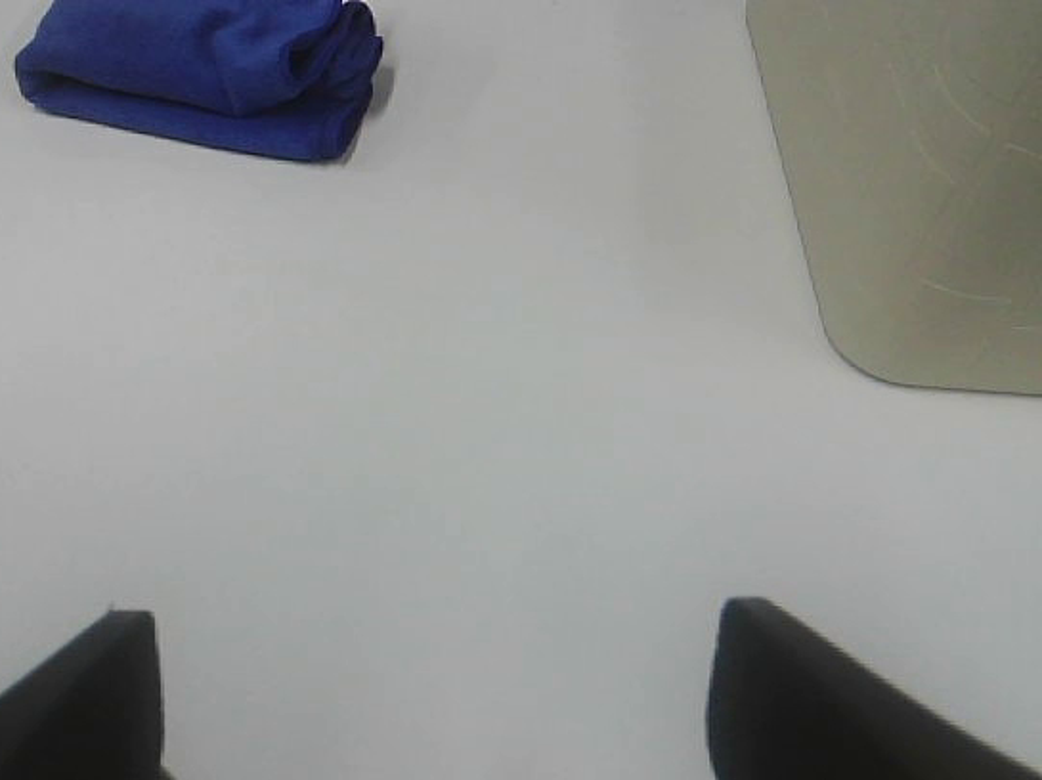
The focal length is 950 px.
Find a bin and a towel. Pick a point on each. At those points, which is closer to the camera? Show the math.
Bin: pixel (909, 182), depth ≈ 34.3 cm
Towel: pixel (203, 71), depth ≈ 47.7 cm
Compare the depths: 34.3 < 47.7
Closer to the camera: bin
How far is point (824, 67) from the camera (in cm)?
41.5
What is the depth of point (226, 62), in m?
0.469
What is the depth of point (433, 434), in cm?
41.2
